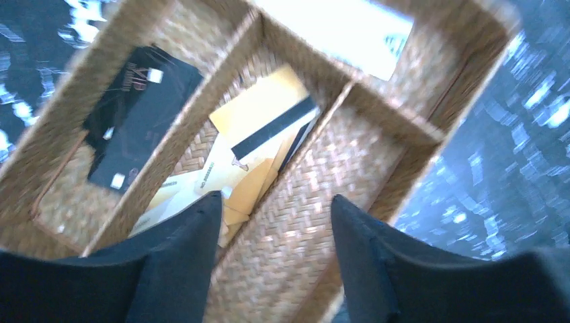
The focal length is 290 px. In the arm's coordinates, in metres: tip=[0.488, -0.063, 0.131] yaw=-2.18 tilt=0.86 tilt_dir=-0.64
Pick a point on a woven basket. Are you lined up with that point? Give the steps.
Woven basket: pixel (388, 122)
Spot straight below the gripper: (271, 181)
Error right in the picture ≈ 0.097 m
Error up in the picture ≈ 0.051 m
Picture right, in the arm's axes = (cos(yaw), sin(yaw)) = (cos(-2.18), sin(-2.18)) = (-0.572, -0.820)
Picture up, in the arm's axes = (-sin(yaw), cos(yaw)) = (0.820, -0.572)
Move = error right · picture right + error up · picture up = 0.097 · (-0.572, -0.820) + 0.051 · (0.820, -0.572) = (-0.014, -0.109) m
New position = tip + move = (0.488, -0.063) + (-0.014, -0.109) = (0.474, -0.172) m
Distance to move = √((-0.014)² + (-0.109)²) = 0.110 m
Lined up (within 0.02 m)? 0.110 ≥ 0.02, so no
